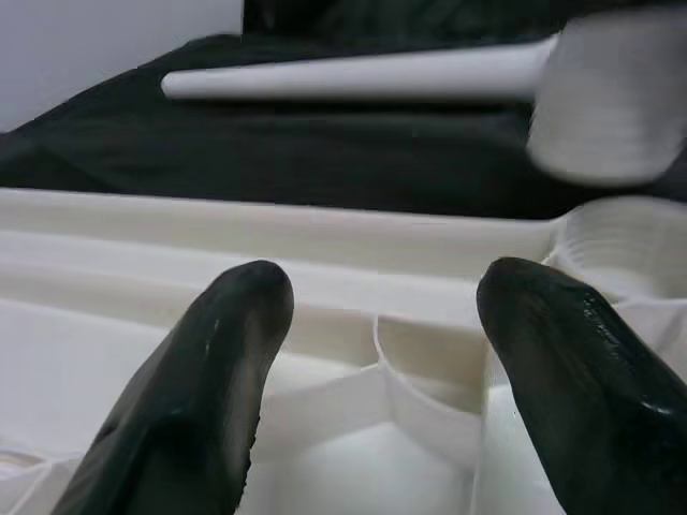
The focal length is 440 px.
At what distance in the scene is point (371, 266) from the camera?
0.187 metres

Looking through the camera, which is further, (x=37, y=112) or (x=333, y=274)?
(x=37, y=112)

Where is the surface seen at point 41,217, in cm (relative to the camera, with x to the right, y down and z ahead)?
(-17.4, -2.2, 24.4)

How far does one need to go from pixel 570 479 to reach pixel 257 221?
0.551 feet

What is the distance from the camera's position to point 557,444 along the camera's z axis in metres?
0.068

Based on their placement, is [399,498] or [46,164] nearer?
[399,498]

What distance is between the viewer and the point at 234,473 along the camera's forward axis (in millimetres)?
65

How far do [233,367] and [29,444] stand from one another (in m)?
0.115

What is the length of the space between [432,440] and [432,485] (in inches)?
0.49

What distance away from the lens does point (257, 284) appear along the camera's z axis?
0.284 feet

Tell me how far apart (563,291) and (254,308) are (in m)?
0.054

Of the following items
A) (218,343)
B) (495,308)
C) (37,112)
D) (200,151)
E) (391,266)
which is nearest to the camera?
(218,343)

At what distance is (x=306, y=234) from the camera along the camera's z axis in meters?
0.198

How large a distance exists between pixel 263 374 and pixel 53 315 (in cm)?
15.4

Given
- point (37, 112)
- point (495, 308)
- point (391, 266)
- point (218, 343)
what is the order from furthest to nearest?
point (37, 112)
point (391, 266)
point (495, 308)
point (218, 343)

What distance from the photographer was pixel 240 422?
0.221ft

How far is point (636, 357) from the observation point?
0.197ft

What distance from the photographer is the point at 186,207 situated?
0.218m

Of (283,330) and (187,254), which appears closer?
(283,330)

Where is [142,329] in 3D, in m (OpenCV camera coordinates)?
(-0.083, 0.029, 0.173)

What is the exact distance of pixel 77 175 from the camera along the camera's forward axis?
288 mm

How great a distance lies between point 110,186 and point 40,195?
0.123ft

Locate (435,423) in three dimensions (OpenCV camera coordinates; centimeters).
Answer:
(2.5, 4.9, 12.8)
